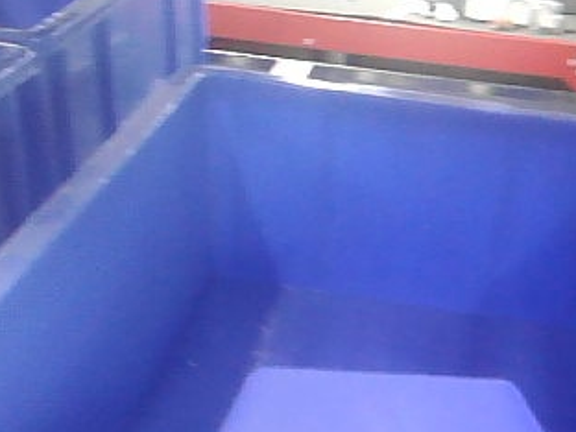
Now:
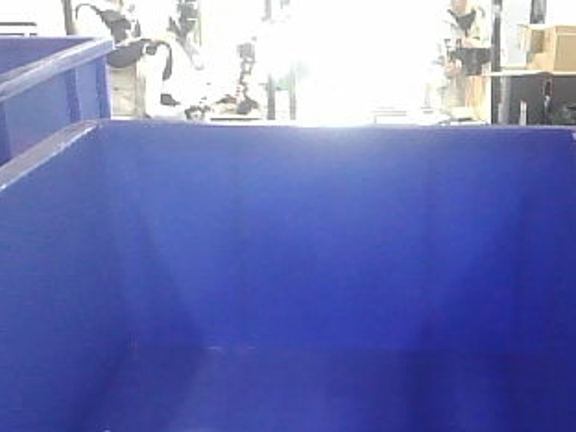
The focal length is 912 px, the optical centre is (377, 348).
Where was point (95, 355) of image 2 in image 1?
[184, 295]
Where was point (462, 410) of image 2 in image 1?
hidden
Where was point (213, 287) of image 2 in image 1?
[295, 234]
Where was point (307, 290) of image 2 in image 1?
[382, 248]
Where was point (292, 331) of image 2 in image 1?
[363, 283]
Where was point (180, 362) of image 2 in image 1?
[258, 302]
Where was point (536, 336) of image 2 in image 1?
out of view
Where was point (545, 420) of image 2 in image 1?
out of view
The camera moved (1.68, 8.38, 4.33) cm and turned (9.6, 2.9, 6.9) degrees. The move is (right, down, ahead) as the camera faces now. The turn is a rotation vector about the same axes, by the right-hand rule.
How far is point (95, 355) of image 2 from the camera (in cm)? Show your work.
Match in image 1: (184, 295)
Lens distortion: small
Without the rotation = (184, 295) rotated by (-9.6, -2.9, -6.9) degrees = (138, 475)
Shift in y = 475 − 355 = 120 px
Pixels from centre = 475 − 348 = 127 px
Depth = (focal length × move down − pixels from centre × move ahead) / shift = (912 × 8.38 − 127 × 4.33) / 120 = (7642.56 − 549.91) / 120 = 7092.65 / 120 = 59.1 cm
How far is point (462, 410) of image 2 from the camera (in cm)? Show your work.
Match in image 1: hidden, so can't triangulate
Depth ≈ 58.7 cm
